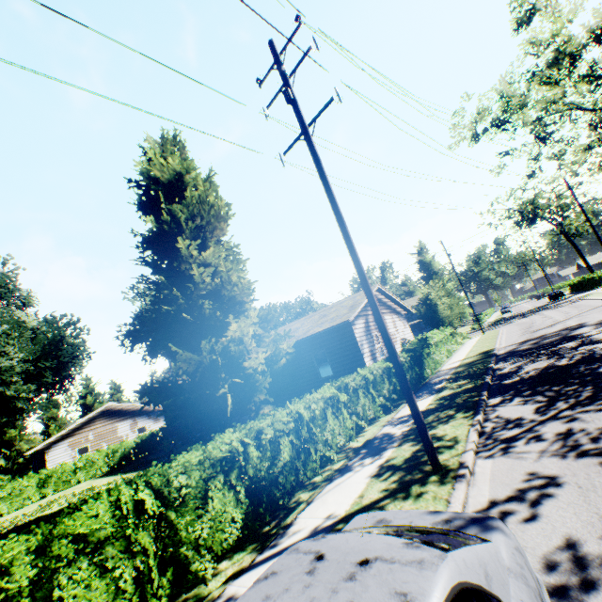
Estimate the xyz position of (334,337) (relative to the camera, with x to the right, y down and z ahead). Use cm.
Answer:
(189, 205, 1706)

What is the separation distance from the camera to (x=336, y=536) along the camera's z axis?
2469 millimetres

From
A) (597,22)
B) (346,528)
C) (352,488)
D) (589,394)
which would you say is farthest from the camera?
(597,22)

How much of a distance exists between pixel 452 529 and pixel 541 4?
27.6 meters

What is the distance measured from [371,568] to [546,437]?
21.5 ft

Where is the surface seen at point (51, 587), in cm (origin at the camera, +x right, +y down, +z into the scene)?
(-319, 366, 384)

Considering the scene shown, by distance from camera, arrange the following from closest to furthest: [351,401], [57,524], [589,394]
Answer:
[57,524] < [589,394] < [351,401]

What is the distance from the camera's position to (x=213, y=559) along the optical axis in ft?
17.9

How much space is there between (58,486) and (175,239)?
21.6 metres

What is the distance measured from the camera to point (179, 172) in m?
17.9

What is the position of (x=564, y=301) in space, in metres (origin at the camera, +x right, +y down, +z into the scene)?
(38.13, 0.07, 43.50)

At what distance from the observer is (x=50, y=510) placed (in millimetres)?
16906

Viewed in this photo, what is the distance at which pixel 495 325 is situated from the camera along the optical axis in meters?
41.8

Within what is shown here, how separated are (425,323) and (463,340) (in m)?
5.47

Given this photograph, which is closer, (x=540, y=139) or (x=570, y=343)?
(x=570, y=343)

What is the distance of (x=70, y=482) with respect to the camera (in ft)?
76.4

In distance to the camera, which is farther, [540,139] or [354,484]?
[540,139]

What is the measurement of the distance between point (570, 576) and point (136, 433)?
3555 centimetres

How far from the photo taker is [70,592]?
3.87 meters

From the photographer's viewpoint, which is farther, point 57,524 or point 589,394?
point 589,394

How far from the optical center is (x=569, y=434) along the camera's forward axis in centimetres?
615

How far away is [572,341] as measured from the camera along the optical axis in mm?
14734

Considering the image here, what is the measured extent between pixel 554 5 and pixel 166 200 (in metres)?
24.2
